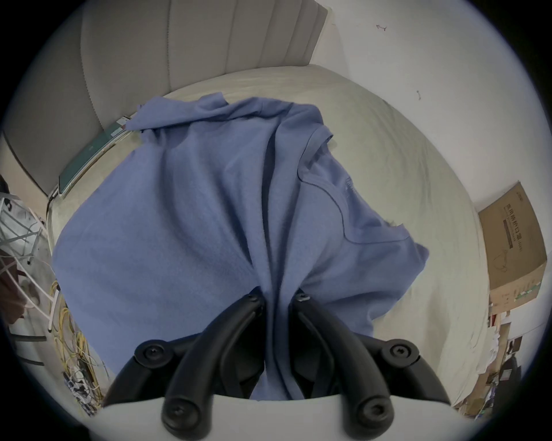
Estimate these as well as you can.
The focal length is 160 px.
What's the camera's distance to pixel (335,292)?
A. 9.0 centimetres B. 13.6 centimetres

B. 13.6 centimetres

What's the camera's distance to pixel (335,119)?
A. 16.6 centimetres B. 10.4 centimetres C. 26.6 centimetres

C. 26.6 centimetres

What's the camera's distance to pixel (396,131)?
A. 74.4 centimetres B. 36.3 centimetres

B. 36.3 centimetres

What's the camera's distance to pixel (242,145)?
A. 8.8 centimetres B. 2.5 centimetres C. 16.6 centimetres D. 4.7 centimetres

C. 16.6 centimetres

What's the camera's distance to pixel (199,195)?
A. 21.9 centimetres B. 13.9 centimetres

B. 13.9 centimetres

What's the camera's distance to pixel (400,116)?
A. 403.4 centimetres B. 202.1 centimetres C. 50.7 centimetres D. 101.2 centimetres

C. 50.7 centimetres

